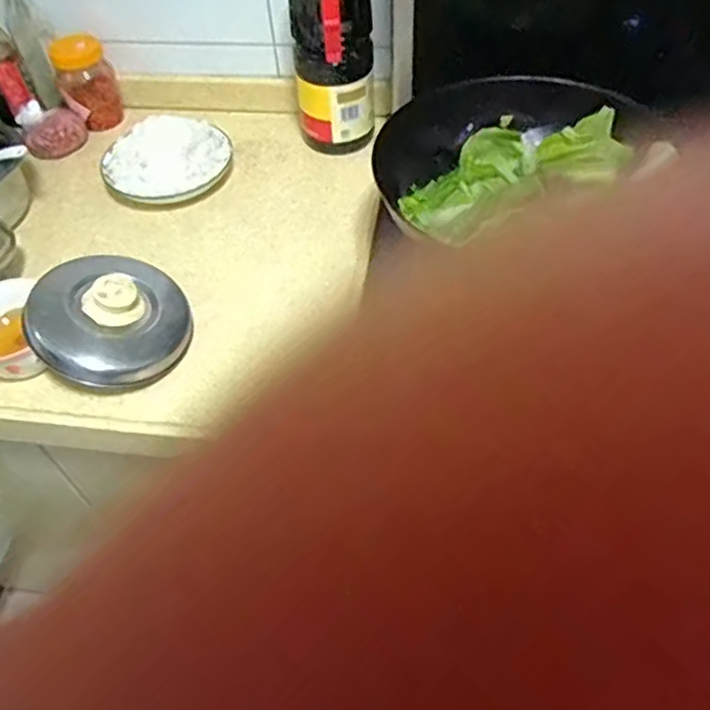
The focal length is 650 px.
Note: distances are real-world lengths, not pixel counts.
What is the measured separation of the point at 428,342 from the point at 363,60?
0.390 meters

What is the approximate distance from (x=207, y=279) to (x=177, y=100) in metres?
0.397

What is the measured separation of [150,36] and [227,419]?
0.625 m

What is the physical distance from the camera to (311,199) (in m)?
0.870

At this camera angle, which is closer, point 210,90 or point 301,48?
point 301,48

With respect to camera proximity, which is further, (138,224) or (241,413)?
(138,224)

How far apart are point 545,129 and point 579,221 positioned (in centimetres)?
16.4

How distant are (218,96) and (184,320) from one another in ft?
1.491

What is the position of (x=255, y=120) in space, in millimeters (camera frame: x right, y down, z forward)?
(-151, -357, 985)

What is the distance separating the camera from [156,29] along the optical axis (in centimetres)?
94.1

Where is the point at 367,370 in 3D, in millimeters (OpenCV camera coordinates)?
(14, 17, 729)

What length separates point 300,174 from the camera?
90.6 centimetres

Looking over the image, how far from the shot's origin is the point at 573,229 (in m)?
0.652

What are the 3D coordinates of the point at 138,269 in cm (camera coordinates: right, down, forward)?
(-24.0, -9.4, 71.8)

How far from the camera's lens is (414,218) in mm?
672

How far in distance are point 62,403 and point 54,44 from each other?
1.871 ft

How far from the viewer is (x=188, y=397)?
0.669 meters

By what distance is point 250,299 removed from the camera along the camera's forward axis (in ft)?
2.502

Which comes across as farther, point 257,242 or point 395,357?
point 257,242

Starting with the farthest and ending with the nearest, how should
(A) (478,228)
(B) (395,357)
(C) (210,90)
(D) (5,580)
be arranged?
(D) (5,580) > (C) (210,90) > (B) (395,357) > (A) (478,228)

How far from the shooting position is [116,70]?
0.977 metres

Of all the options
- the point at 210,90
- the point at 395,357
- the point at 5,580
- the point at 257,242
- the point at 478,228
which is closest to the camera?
the point at 478,228

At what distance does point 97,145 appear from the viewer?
976 mm
